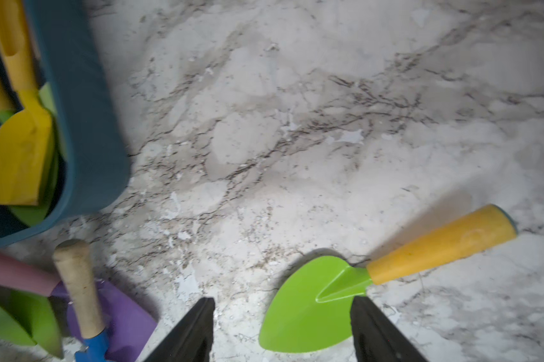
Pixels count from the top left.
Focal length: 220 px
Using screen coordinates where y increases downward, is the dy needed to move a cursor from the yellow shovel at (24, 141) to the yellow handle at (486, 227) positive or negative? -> positive
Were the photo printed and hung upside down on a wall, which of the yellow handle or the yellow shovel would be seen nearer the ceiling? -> the yellow handle
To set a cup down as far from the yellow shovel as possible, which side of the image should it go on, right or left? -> right
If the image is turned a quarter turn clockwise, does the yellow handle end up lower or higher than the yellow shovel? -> lower
